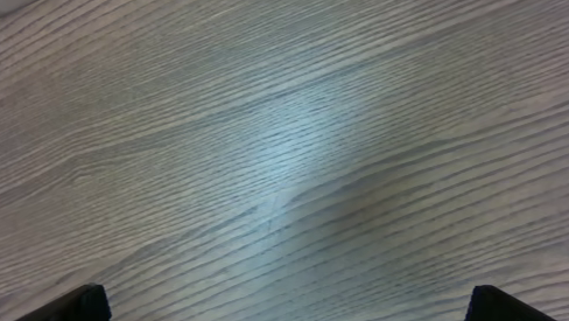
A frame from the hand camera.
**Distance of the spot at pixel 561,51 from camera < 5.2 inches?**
no

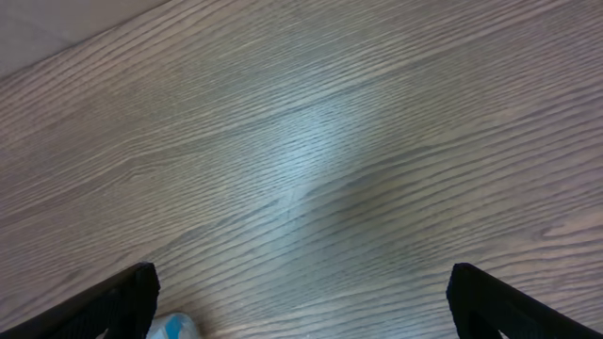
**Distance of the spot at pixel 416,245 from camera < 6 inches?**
no

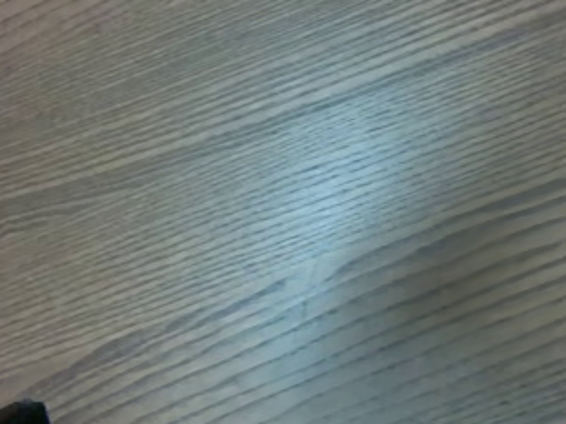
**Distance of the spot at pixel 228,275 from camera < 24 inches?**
yes

